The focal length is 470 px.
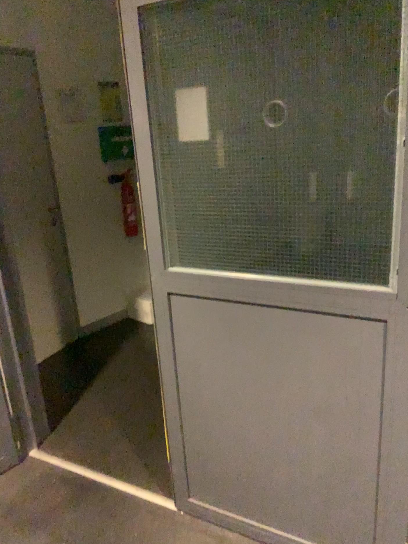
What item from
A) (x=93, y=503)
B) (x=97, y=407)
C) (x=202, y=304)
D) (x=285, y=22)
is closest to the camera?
(x=285, y=22)

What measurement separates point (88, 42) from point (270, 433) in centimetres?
297

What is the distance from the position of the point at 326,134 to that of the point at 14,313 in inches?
64.9

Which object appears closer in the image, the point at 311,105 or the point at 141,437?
the point at 311,105

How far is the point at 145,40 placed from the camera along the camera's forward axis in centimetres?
138

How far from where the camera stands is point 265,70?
124cm

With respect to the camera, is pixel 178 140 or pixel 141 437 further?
pixel 141 437

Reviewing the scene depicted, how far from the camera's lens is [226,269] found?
149 cm

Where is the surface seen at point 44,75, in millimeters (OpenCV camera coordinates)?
(-1053, -1305, 3075)

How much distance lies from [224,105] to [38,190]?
2.19 metres

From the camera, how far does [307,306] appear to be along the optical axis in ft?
4.48

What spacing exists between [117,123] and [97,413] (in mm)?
2181

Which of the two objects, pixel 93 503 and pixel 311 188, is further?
pixel 93 503

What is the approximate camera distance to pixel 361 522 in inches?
59.0

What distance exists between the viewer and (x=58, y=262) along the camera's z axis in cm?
338

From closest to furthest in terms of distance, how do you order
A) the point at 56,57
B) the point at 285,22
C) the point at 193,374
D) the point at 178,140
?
the point at 285,22 < the point at 178,140 < the point at 193,374 < the point at 56,57

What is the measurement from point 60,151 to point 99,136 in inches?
15.3

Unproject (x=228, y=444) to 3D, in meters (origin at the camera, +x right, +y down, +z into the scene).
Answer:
(0.09, 0.61, 1.67)

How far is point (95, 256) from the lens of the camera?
3658 mm

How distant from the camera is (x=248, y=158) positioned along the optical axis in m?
1.34

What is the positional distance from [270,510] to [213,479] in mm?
231

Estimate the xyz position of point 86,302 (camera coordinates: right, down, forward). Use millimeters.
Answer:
(-913, 235, 3636)

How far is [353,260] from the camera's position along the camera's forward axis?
1.29 m
